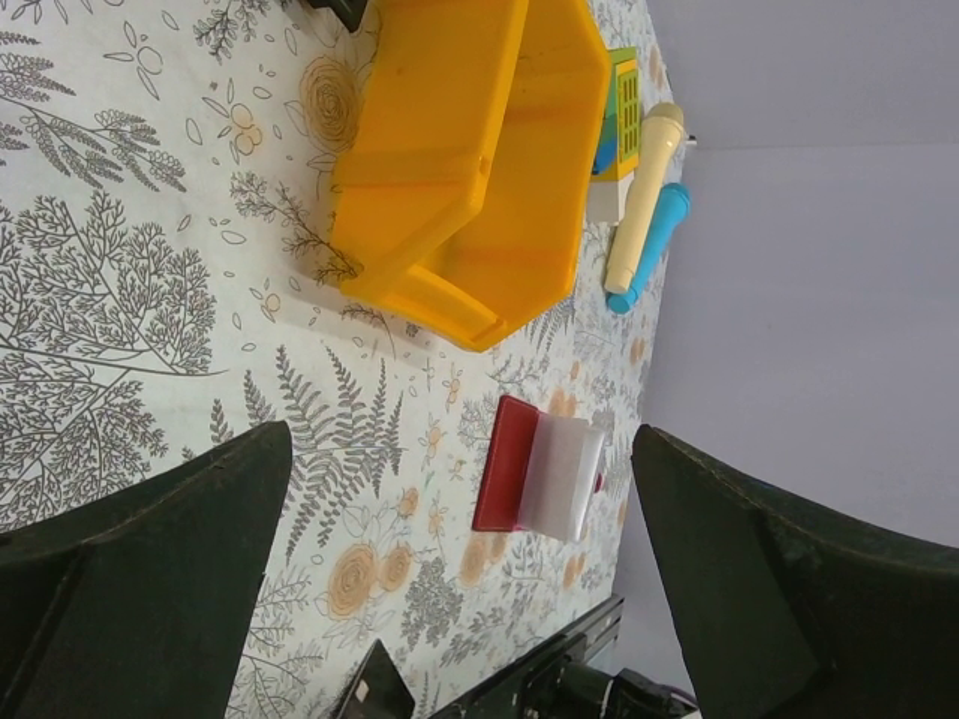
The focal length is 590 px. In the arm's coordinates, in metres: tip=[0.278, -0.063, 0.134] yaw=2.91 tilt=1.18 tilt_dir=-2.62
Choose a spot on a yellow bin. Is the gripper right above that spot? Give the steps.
Yellow bin: pixel (460, 179)
Where the gripper would land: (165, 381)
Gap right in the picture ≈ 0.077 m
Gap up in the picture ≈ 0.073 m
Picture right, in the arm's axes = (cos(yaw), sin(yaw)) = (cos(2.91), sin(2.91)) = (-0.973, 0.230)
Picture up, in the arm's axes = (-sin(yaw), cos(yaw)) = (-0.230, -0.973)
Move = gap right × picture right + gap up × picture up = 0.077 × (-0.973, 0.230) + 0.073 × (-0.230, -0.973) = (-0.092, -0.053) m
New position = tip + move = (0.278, -0.063) + (-0.092, -0.053) = (0.186, -0.116) m
Distance to move = √((-0.092)² + (-0.053)²) = 0.106 m
Lined up (within 0.02 m)? 0.106 ≥ 0.02, so no
